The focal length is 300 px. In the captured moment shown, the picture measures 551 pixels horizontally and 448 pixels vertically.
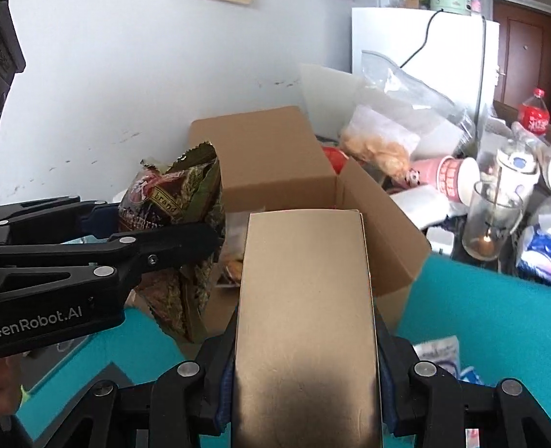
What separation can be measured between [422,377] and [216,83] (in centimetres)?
66.8

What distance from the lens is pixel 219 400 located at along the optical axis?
0.07 m

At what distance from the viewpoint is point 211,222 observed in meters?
0.14

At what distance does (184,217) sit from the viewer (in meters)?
0.13

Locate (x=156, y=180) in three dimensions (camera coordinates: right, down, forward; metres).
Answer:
(-0.056, -0.020, 0.131)

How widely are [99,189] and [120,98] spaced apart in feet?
0.52

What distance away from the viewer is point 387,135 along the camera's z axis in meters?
0.53

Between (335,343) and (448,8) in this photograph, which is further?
(448,8)

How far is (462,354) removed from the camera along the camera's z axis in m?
0.26

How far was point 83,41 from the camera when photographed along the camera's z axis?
0.34 meters

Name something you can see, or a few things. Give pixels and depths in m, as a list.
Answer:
- teal mat (507,330): 0.269 m
- pink cup (449,177): 0.447 m
- cola bottle (537,113): 0.516 m
- gold box (308,339): 0.086 m
- spoon (497,191): 0.385 m

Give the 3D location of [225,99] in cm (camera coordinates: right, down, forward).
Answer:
(-12.0, -28.7, 64.4)

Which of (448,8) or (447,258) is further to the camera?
(448,8)

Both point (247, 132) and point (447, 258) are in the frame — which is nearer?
point (447, 258)

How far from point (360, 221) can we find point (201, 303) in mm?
92

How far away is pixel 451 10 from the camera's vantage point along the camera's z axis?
648 millimetres

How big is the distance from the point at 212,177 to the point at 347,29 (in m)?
1.21

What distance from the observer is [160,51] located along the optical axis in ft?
1.51
